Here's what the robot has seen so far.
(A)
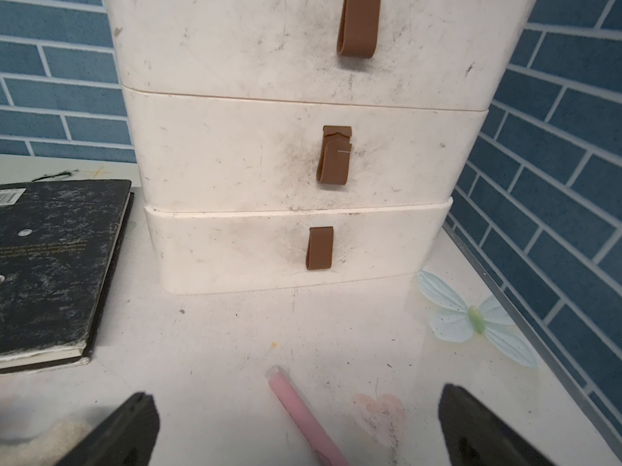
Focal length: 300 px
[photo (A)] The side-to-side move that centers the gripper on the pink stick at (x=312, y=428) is 13 mm right.
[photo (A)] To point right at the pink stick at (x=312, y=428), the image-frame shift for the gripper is down.
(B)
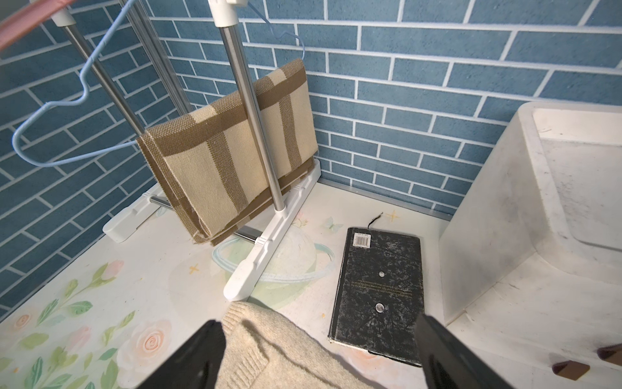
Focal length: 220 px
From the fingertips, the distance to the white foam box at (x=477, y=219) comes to 327 mm.
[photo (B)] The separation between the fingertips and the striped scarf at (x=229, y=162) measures 302 mm.
